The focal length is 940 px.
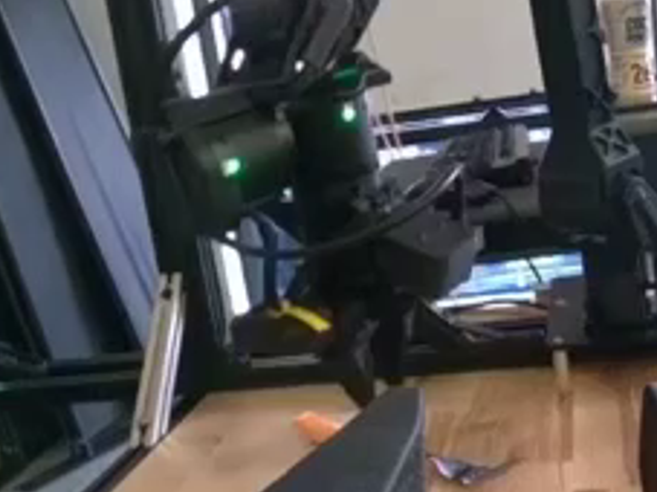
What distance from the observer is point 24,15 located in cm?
337.4

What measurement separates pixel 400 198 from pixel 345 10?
0.380 feet

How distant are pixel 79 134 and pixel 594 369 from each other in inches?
116.02

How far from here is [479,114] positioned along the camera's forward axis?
135.31 inches

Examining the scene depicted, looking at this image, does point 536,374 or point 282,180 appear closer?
point 282,180

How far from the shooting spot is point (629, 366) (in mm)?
719

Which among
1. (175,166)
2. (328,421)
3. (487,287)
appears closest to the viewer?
(175,166)

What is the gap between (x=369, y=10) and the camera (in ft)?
1.791

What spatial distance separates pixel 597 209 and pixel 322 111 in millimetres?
276

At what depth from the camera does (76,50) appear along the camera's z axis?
355.3cm

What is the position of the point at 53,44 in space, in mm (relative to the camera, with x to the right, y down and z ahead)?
(-944, -703, 3457)

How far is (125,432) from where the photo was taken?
808 mm

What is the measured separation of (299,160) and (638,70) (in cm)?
85.6

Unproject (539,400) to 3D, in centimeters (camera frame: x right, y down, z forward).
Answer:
(15.9, 11.5, 68.7)

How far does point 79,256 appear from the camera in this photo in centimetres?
335.8

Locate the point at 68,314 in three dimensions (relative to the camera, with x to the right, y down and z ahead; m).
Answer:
(-0.841, 0.225, 3.232)

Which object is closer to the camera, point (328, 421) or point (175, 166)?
point (175, 166)

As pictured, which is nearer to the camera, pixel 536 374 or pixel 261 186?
pixel 261 186

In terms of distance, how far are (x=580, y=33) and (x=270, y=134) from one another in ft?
0.951

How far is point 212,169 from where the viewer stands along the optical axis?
50.1cm

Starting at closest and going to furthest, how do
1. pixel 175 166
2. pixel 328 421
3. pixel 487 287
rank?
1. pixel 175 166
2. pixel 328 421
3. pixel 487 287

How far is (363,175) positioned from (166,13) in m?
0.311

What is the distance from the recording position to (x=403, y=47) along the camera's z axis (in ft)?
11.271
